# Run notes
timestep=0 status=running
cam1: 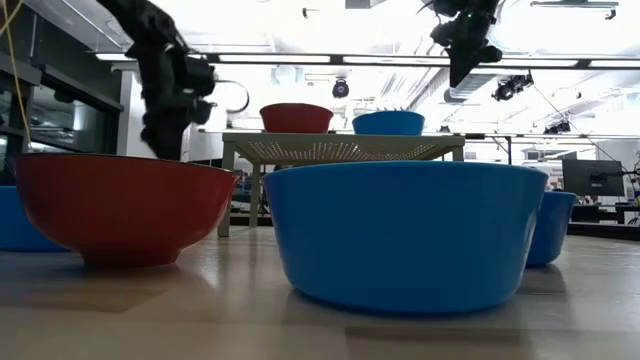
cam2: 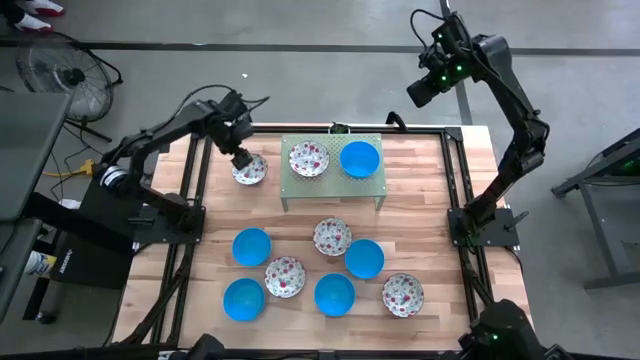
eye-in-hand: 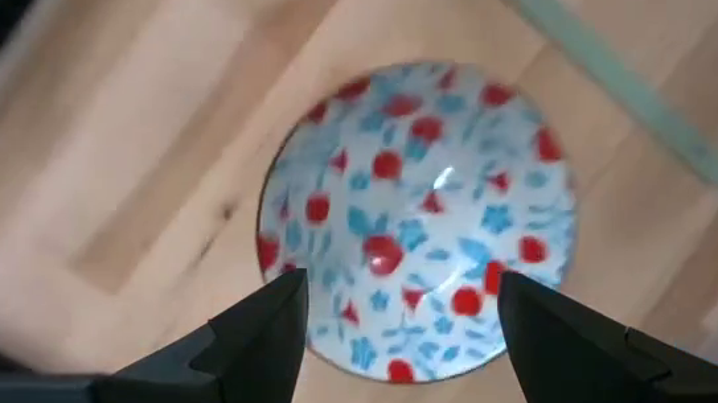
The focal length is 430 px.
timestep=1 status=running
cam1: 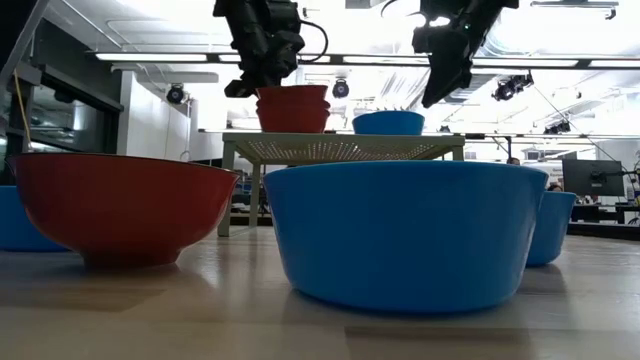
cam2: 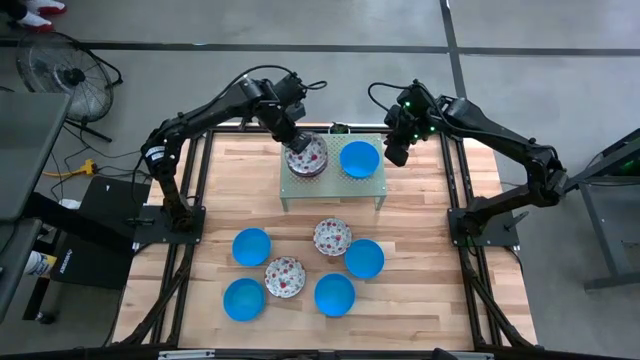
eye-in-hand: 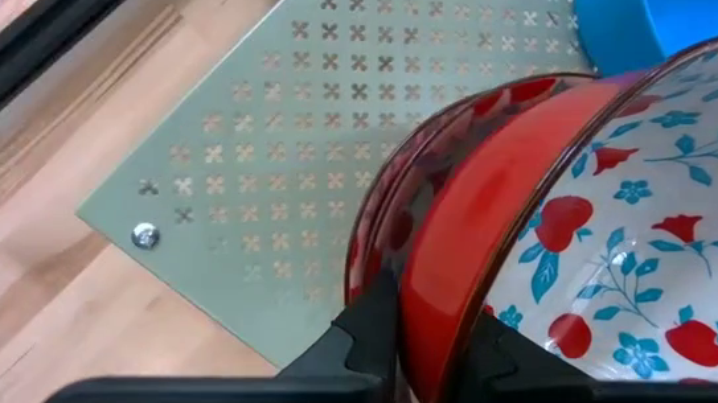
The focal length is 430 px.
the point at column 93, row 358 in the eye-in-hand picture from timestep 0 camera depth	0.21 metres
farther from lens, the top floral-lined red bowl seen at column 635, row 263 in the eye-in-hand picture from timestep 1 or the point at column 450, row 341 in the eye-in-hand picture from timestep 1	The top floral-lined red bowl seen at column 635, row 263 in the eye-in-hand picture from timestep 1
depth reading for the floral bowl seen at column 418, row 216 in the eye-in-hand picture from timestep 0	0.20 metres
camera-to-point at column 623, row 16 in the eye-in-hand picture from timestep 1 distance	0.16 metres
